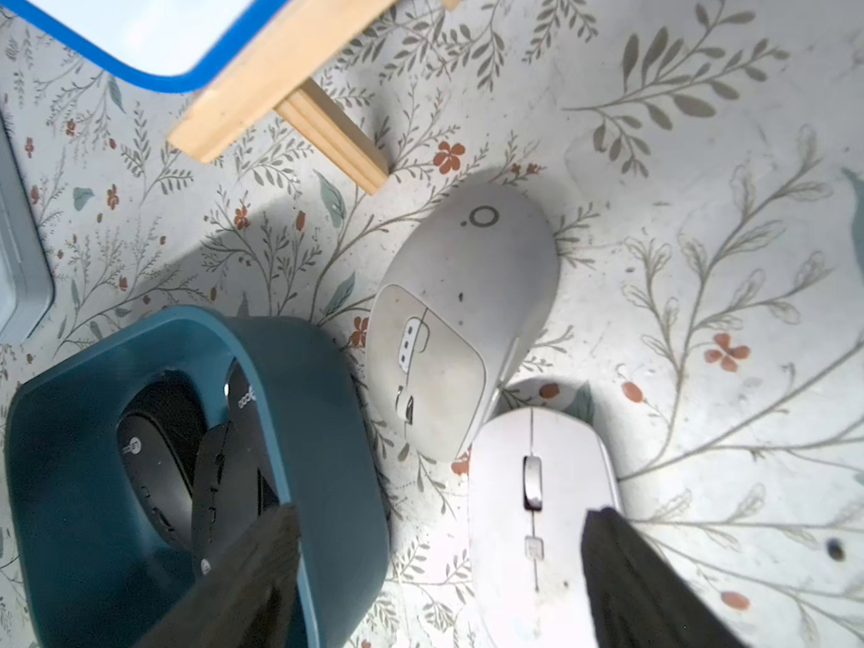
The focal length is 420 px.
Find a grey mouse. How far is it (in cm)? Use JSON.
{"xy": [469, 283], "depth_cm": 14.8}
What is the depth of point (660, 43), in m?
0.149
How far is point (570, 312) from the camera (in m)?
0.168
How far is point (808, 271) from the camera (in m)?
0.133
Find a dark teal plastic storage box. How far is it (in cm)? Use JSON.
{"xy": [104, 577], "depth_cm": 27.7}
